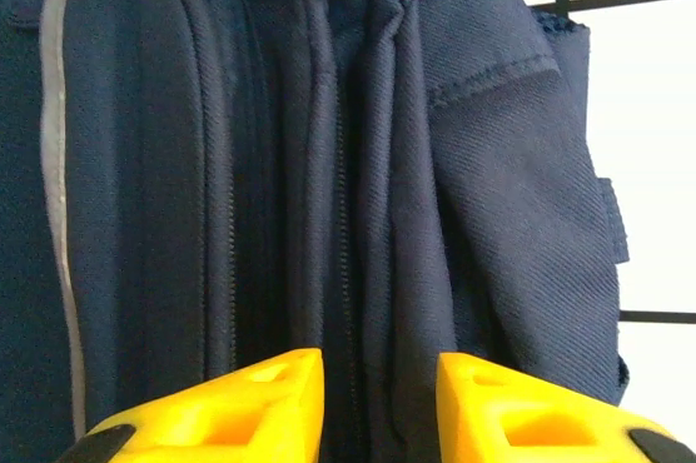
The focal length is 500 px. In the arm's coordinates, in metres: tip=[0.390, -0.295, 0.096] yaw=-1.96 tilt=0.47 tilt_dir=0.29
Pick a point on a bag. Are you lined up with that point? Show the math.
Bag: at (278, 162)
Where the gripper would land: (403, 341)
Gap right in the image ≈ -0.037 m
Gap up in the image ≈ 0.039 m
Image right, in the arm's axes = (cos(yaw), sin(yaw)) = (cos(-1.96), sin(-1.96)) = (-0.379, -0.925)
Image up, in the arm's axes = (-sin(yaw), cos(yaw)) = (0.925, -0.379)
Move = gap right × image right + gap up × image up = -0.037 × (-0.379, -0.925) + 0.039 × (0.925, -0.379) = (0.050, 0.019) m
New position = tip + move = (0.390, -0.295) + (0.050, 0.019) = (0.440, -0.276) m
Length of the move = √(0.050² + 0.019²) = 0.053 m
Lined up (within 0.02 m)? 0.053 ≥ 0.02, so no
